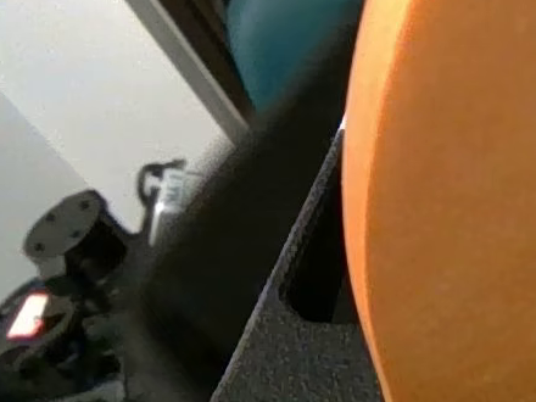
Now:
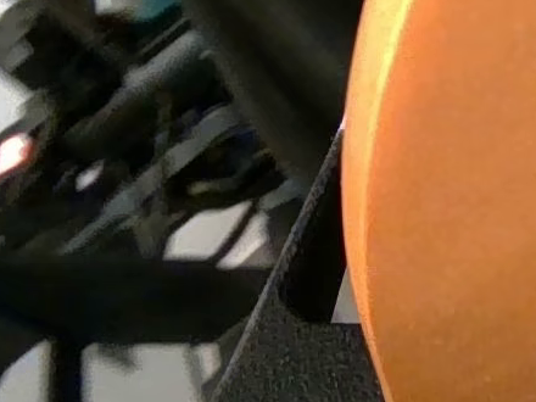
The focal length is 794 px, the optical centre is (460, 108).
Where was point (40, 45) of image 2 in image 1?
[80, 262]
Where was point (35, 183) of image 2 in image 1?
[40, 359]
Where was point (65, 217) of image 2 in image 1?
[58, 388]
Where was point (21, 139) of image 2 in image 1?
[43, 308]
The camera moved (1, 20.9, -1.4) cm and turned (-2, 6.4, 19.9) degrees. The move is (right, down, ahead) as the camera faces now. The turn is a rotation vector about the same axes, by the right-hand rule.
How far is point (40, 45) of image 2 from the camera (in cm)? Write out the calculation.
In image 1: (80, 262)
Lens distortion: small
With the camera's turn undone = (80, 262) rotated by (2, -6.4, -19.9) degrees = (47, 383)
Shift in y = 383 - 45 = 338 px
Pixels from centre = 383 - 108 = 275 px
Depth = (focal length * move down - pixels from centre * move ahead) / shift = (794 * 20.9 - 275 * (-1.4)) / 338 = (16594.6 - (-385)) / 338 = 16979.6 / 338 = 50.2 cm
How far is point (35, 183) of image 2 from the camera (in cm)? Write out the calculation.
In image 1: (40, 359)
Lens distortion: too large to triangulate
Depth ~ 54.1 cm
